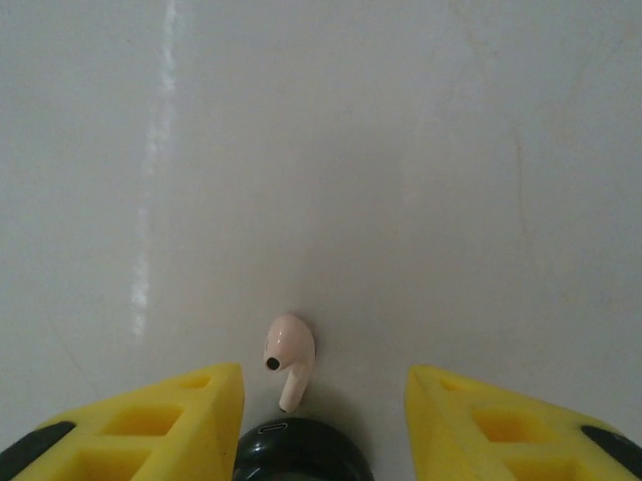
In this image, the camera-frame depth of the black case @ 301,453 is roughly 110 millimeters.
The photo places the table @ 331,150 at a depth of 111 millimeters.
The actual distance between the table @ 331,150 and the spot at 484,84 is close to 44 millimeters.
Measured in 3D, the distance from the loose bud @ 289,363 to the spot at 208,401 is 42 millimeters.
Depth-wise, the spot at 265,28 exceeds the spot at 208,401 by 36 millimeters.
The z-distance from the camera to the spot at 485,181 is 109 millimeters.
